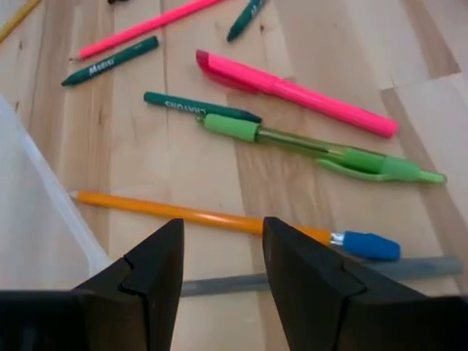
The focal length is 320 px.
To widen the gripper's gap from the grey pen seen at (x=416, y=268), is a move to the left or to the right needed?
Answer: left
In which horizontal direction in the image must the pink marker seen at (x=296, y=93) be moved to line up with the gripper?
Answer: left
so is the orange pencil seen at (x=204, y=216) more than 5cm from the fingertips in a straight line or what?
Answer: yes
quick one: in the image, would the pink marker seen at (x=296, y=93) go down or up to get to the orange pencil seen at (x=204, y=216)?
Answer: down
